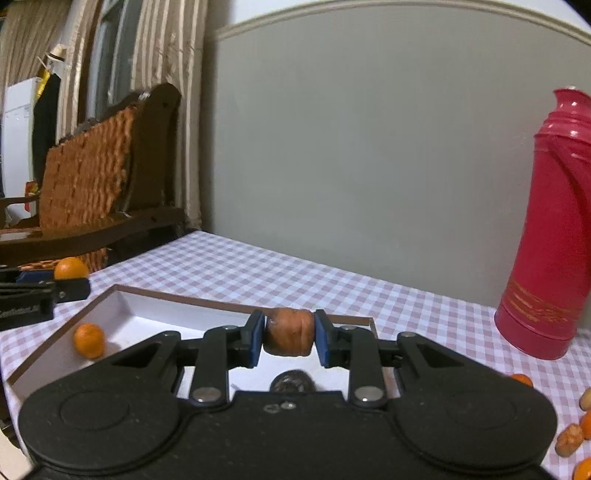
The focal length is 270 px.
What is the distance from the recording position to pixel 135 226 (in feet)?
1.802

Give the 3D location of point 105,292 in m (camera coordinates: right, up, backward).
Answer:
(-0.235, -0.055, -0.291)

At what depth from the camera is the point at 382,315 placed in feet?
1.195

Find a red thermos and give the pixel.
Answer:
[554, 229]

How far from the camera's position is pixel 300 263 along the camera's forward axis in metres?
0.523

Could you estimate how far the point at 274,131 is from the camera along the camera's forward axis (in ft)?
1.809

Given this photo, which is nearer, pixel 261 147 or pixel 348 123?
pixel 348 123

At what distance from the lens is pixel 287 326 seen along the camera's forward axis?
12.6 cm

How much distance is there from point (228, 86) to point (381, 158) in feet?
1.365

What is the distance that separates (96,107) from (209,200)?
154.6cm

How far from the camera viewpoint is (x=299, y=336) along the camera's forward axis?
124mm

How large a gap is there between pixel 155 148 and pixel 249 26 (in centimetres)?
38.7

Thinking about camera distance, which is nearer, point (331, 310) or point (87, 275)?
point (87, 275)

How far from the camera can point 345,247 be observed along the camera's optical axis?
1.763ft

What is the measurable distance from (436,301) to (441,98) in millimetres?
340

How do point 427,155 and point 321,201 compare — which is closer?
point 427,155

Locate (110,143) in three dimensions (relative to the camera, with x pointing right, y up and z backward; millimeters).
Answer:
(-499, 295, -606)

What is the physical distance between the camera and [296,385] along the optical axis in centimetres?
21.0

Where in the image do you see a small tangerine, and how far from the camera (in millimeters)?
(89, 340), 224 millimeters

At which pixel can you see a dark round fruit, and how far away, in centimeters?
[293, 381], 21.3 centimeters

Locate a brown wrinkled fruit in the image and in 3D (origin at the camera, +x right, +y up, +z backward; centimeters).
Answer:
(288,331), at (-0.1, -3.8, -12.5)

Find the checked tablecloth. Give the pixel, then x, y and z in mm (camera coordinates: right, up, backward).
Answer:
(332,284), at (70, -57, -446)
